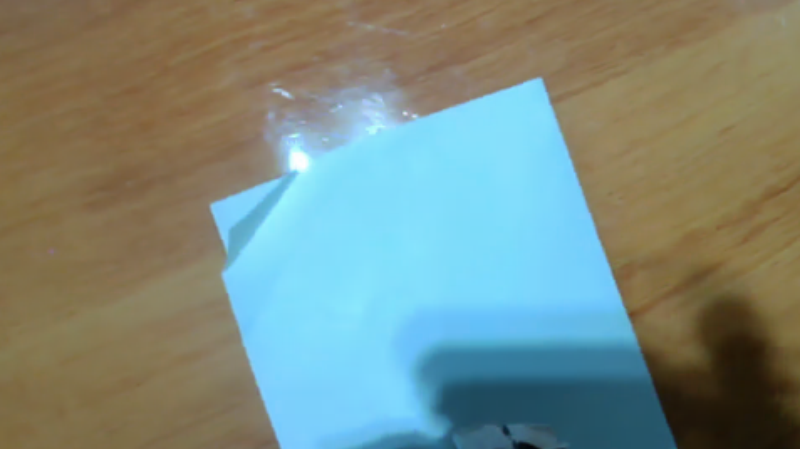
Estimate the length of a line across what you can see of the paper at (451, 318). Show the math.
True size ≈ 15.1 cm
Edge pixels: (260, 388), (606, 263)
Size in pixels = √((606 − 260)² + (388 − 263)²) = 368 px
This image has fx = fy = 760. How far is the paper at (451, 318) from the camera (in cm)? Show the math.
Depth = focal length × true size / size in pixels = 760 × 15.1 / 368 = 31.2 cm
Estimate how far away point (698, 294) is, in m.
0.31
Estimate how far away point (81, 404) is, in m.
0.32
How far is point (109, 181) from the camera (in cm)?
31.3
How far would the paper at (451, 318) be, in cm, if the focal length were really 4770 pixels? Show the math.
Depth = focal length × true size / size in pixels = 4770 × 15.1 / 368 = 195.7 cm
